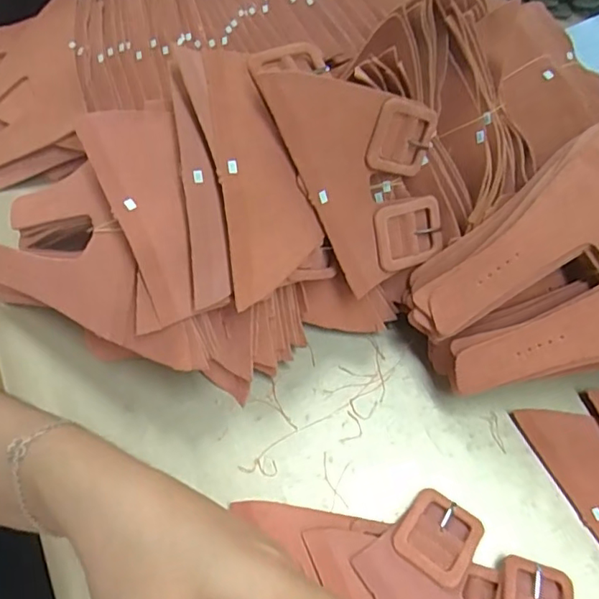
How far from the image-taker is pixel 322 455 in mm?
398

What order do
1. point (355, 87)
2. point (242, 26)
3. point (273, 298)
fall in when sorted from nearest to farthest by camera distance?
point (355, 87) → point (273, 298) → point (242, 26)

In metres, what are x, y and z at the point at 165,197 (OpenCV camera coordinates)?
(-0.085, -0.065, 0.350)

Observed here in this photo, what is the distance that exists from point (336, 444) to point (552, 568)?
0.158 m

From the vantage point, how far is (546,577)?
34.8cm

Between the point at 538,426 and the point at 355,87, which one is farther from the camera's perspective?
the point at 538,426

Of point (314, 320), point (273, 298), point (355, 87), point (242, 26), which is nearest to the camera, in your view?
point (355, 87)

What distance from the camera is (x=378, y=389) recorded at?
0.421m

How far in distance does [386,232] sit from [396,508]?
190mm

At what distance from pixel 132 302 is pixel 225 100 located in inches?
5.56

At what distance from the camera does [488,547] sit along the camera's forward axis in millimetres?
364

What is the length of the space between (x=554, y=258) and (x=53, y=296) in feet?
1.140

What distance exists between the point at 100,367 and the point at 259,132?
22.1 centimetres

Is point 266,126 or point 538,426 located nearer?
point 266,126

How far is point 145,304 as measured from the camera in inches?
13.97

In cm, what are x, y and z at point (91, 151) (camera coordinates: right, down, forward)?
(-13.8, -9.9, 36.6)

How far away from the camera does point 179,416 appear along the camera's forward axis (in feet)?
1.341

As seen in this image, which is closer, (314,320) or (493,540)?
(493,540)

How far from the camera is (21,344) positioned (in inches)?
17.55

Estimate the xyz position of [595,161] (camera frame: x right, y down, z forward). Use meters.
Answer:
(0.196, -0.091, 0.364)

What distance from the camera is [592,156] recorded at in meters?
0.364

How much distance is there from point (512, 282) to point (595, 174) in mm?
90

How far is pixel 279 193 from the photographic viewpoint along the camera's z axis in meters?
0.352
